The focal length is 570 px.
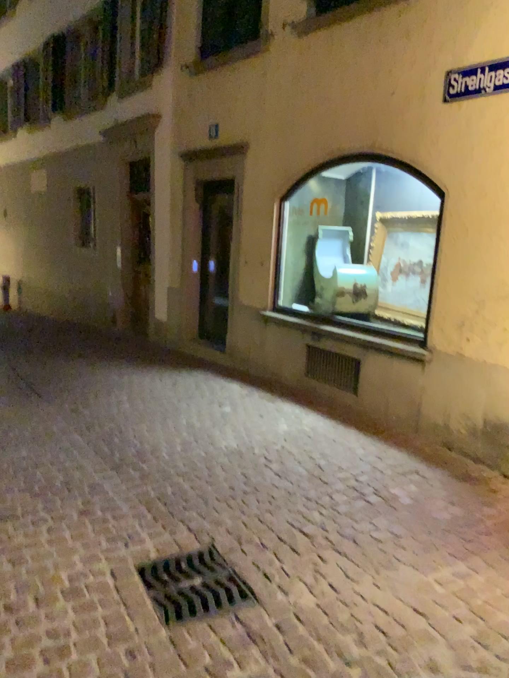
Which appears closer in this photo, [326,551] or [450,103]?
[326,551]

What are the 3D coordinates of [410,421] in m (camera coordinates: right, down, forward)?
(1.19, 0.68, 4.27)

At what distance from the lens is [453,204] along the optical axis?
12.7 ft

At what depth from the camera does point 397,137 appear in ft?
13.9

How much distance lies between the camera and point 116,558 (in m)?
2.58

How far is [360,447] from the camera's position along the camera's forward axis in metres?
4.07

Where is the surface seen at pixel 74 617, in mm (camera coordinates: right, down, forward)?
(-681, 1086, 2148)

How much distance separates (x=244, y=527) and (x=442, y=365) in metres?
1.94

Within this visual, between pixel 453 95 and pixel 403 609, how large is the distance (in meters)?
3.22

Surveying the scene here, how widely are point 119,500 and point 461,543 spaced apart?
1.82m

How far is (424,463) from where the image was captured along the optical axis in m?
3.83

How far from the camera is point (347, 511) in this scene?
10.2ft

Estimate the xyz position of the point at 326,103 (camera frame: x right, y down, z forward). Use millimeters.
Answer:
(613, -1931, 4777)

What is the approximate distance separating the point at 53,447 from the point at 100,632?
6.84ft

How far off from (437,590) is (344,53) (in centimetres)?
405

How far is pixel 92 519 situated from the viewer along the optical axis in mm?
2945

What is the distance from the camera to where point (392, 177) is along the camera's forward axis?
4953 mm

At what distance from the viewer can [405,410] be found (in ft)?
14.1

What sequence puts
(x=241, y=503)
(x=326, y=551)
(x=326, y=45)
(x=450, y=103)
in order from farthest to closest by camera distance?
(x=326, y=45)
(x=450, y=103)
(x=241, y=503)
(x=326, y=551)

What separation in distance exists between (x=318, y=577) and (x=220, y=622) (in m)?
0.51

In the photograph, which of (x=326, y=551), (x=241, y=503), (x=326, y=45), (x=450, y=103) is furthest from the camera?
(x=326, y=45)

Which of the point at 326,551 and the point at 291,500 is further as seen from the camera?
the point at 291,500
